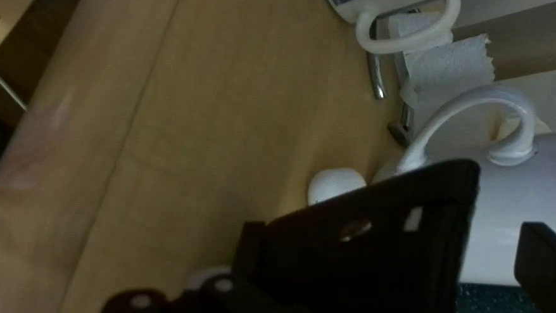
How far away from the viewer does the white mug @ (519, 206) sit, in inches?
~9.8 inches
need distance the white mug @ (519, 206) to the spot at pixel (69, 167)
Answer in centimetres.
~22.3 centimetres
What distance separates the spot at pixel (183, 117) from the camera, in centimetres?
~20.6 centimetres
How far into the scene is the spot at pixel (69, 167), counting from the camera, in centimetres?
~16.4 centimetres
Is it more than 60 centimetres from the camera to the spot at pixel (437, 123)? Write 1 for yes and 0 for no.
0
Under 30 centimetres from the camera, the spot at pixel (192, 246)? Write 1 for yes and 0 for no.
1
